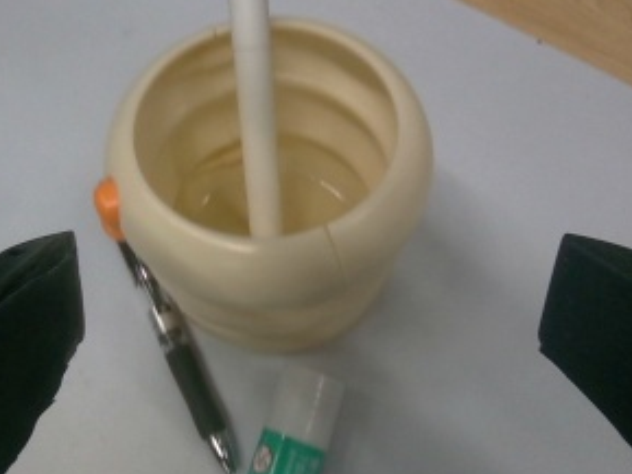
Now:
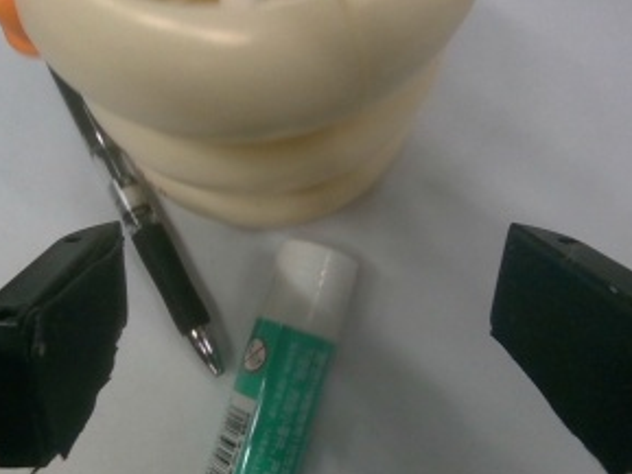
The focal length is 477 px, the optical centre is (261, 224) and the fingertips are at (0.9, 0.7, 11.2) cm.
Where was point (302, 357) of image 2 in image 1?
[299, 463]
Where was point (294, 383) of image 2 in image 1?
out of view
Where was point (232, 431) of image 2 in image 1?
out of view
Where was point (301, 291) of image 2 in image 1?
[300, 409]
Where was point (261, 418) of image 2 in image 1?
out of view
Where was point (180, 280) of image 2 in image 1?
[202, 394]
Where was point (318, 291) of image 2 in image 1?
[313, 409]
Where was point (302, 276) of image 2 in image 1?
[301, 396]
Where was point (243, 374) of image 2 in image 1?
out of view
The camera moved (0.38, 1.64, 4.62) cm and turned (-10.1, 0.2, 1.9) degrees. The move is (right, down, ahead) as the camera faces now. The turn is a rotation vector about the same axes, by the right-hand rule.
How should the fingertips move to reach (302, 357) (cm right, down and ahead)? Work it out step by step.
Match in image 1: (299, 463)
Lens distortion: small
Corrected for the turn = (299, 463) rotated by (10.1, -0.2, -1.9) degrees = (301, 364)
Parallax in y = 364 - 357 = 7 px, too small to triangulate
Estimated depth ≈ 13.2 cm
Right of the camera = (x - centre x) * depth / focal length = (302 - 261) * 13.2 / 477 = 1.1 cm
Down from the camera = (y - centre y) * depth / focal length = (357 - 224) * 13.2 / 477 = 3.7 cm
Offset = (right, down, depth) - fingertips = (1.1, 3.7, 13.2) - (0.9, 0.7, 11.2) = (0.2, 3.0, 2.0) cm
Between the fingers? no
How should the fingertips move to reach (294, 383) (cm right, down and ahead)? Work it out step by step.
Match in image 1: out of view, so can't triangulate
Estimated depth ≈ 13.1 cm
Right of the camera = (x - centre x) * depth / focal length = (294 - 261) * 13.1 / 477 = 0.9 cm
Down from the camera = (y - centre y) * depth / focal length = (383 - 224) * 13.1 / 477 = 4.4 cm
Offset = (right, down, depth) - fingertips = (0.9, 4.4, 13.1) - (0.9, 0.7, 11.2) = (0.0, 3.7, 1.9) cm
Between the fingers? no
